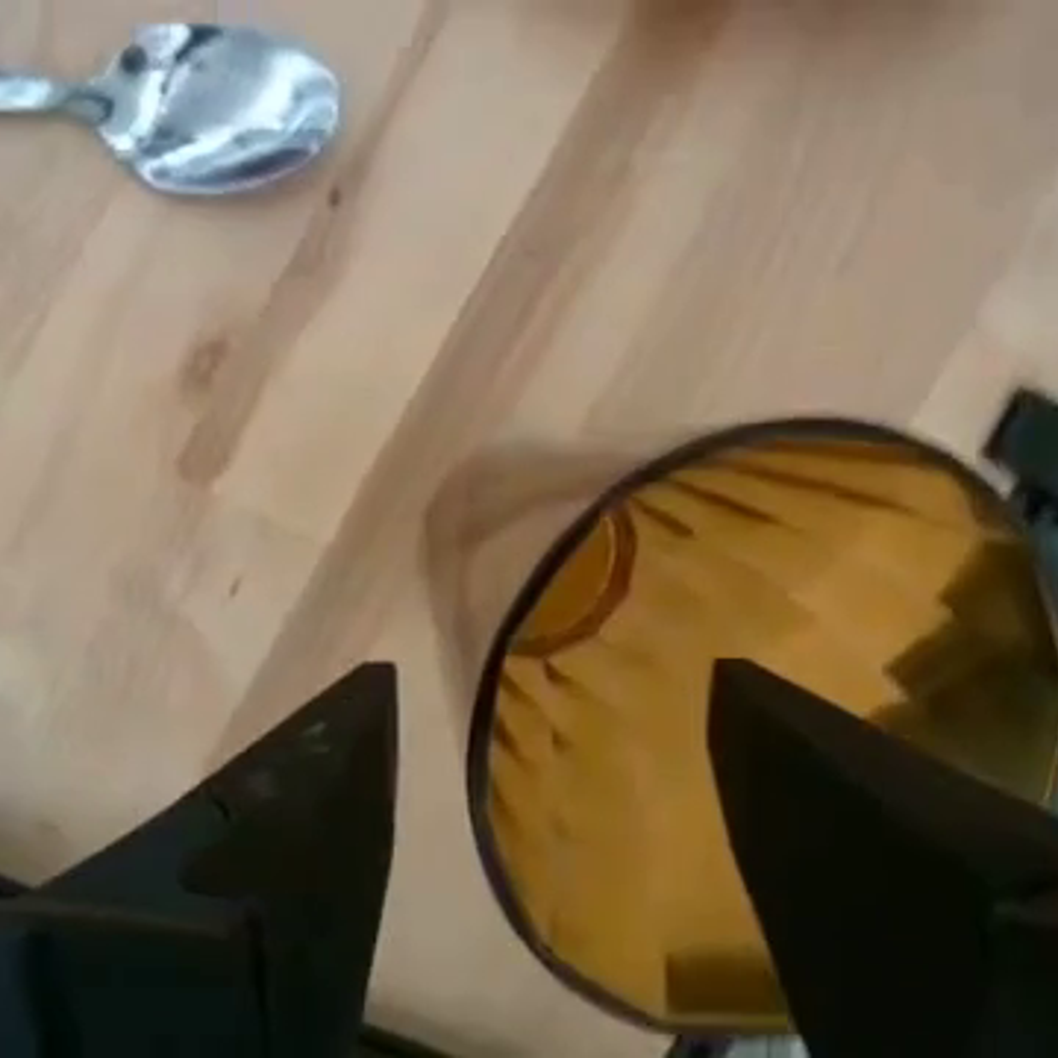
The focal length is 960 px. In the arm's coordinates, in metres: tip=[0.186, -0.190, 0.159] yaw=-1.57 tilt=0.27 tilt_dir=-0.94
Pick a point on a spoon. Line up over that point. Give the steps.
Spoon: at (213, 101)
Spot straight below the gripper: (371, 491)
Gap right in the image ≈ -0.040 m
Gap up in the image ≈ 0.102 m
Image right, in the arm's axes = (cos(yaw), sin(yaw)) = (cos(-1.57), sin(-1.57)) = (0.001, -1.000)
Image up, in the arm's axes = (-sin(yaw), cos(yaw)) = (1.000, 0.001)
Move = gap right × image right + gap up × image up = -0.040 × (0.001, -1.000) + 0.102 × (1.000, 0.001) = (0.102, 0.040) m
Target = tip + move = (0.186, -0.190) + (0.102, 0.040) = (0.288, -0.150) m
Length of the move = √(0.102² + 0.040²) = 0.110 m
Lined up before the move (within 0.02 m)? 0.110 ≥ 0.02, so no
